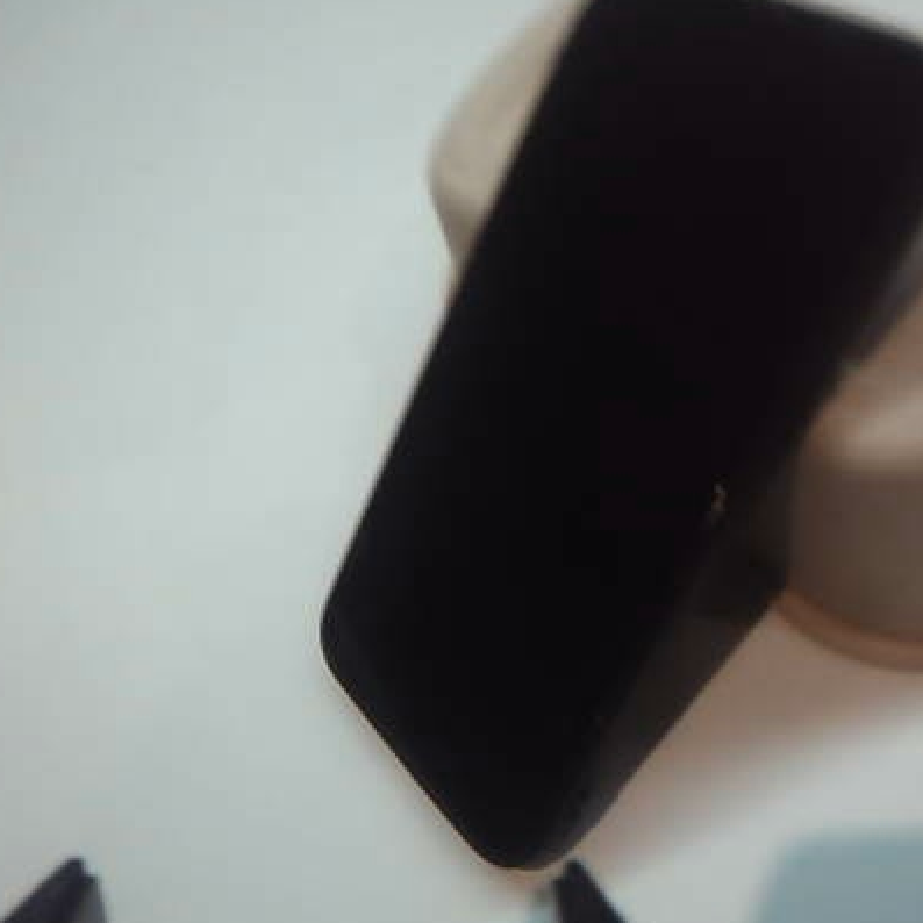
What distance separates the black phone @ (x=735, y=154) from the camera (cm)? 16.5 cm or so.
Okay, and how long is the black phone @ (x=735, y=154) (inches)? Roughly 5.9 in at its longest.
